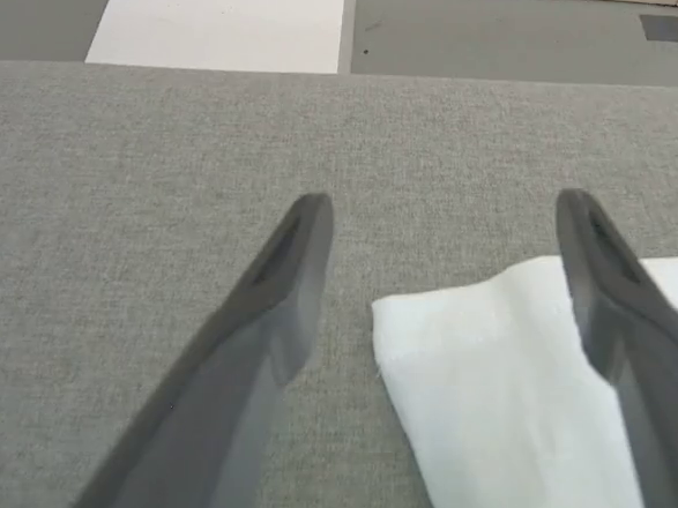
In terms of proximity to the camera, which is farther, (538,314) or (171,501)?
(538,314)

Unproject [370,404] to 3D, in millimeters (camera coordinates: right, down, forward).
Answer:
(10, 46, 182)

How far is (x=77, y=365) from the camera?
19.1 cm

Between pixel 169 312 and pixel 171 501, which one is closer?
pixel 171 501

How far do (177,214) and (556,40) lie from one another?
26.02 inches

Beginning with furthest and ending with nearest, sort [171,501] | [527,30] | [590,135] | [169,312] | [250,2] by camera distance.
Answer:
[527,30], [250,2], [590,135], [169,312], [171,501]

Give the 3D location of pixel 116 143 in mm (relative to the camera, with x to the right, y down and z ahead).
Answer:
(-86, -43, 229)

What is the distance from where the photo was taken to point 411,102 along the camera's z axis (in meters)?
0.236

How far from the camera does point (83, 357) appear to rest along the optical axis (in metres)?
0.193

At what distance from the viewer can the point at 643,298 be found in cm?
8.6

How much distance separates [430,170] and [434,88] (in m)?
0.046

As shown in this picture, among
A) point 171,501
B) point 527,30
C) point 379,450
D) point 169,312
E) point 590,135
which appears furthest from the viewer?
point 527,30

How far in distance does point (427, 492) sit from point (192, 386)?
0.115 meters

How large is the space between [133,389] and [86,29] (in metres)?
0.682

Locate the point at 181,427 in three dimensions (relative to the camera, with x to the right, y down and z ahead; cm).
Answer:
(-1.9, 2.0, 7.4)

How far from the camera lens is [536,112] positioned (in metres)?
0.232

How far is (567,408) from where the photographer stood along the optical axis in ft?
0.576

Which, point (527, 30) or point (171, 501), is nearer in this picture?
point (171, 501)

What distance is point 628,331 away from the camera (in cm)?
8.2

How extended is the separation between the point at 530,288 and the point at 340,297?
0.212 ft

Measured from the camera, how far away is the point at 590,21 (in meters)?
0.718

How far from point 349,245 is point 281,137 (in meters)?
0.056

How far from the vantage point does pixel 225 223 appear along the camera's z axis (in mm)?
211
